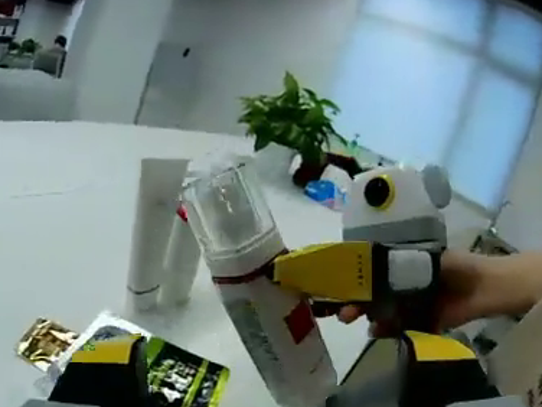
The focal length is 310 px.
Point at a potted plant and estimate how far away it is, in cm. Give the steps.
Location: (293, 120)
Endpoints: (257, 95), (327, 153)
Size in pixels = sqrt((327 - 257)**2 + (153 - 95)**2) = 91 px
Physical size ~ 33.0 cm
Depth = focal length * physical size / size in pixels = 310 * 33.0 / 91 = 112.4 cm
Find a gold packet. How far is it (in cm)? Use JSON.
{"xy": [46, 341], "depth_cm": 23.0}
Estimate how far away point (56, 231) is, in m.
0.39
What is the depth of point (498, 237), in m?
1.66
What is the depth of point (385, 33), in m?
2.00
